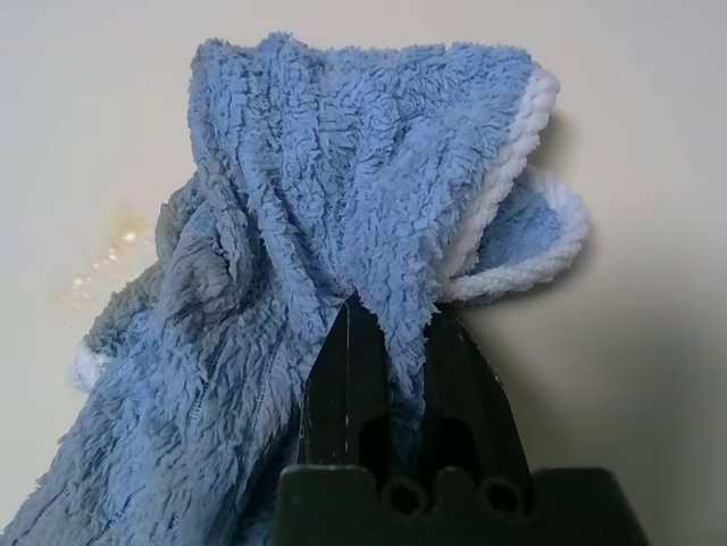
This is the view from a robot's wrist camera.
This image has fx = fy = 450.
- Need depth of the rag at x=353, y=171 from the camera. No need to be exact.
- The camera sees the rag at x=353, y=171 at a depth of 12 cm.
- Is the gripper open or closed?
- The gripper's jaws are mostly closed, pinching the fabric between them.
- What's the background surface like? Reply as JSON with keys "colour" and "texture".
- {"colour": "off-white", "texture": "smooth"}
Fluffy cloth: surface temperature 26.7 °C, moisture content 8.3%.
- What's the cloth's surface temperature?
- 26.7 °C
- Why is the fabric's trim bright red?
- The trim isn't red; it's white.
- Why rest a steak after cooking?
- Resting lets the meat hold on to more of its juices when it's cut.
